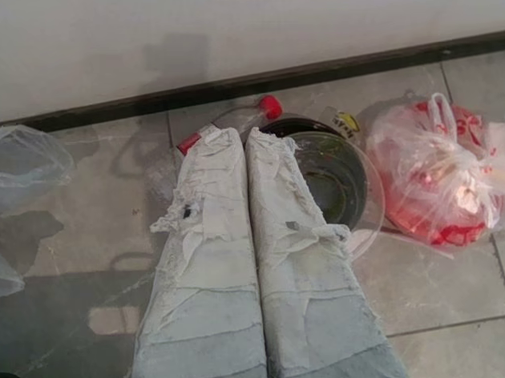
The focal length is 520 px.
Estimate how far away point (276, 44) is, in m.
0.652
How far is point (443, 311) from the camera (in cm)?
66.8
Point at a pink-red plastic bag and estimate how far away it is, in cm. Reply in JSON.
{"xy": [452, 179], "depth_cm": 60.9}
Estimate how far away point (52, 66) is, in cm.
61.0
